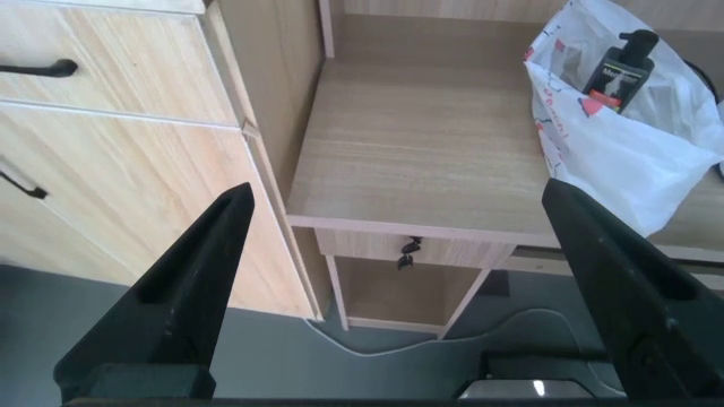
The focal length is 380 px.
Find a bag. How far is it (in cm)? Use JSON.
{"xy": [635, 156], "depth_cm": 40.2}
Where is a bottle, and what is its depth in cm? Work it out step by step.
Pixel: (625, 68)
Endpoints: (605, 54), (645, 79)
Apparent size = sqrt((645 - 605)**2 + (79 - 54)**2) = 47 px
True size ~ 5.8 cm
Distance = focal length * true size / apparent size = 380 * 5.8 / 47 = 46.9 cm
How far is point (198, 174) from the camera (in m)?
0.503
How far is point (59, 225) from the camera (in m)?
0.746
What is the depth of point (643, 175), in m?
0.400
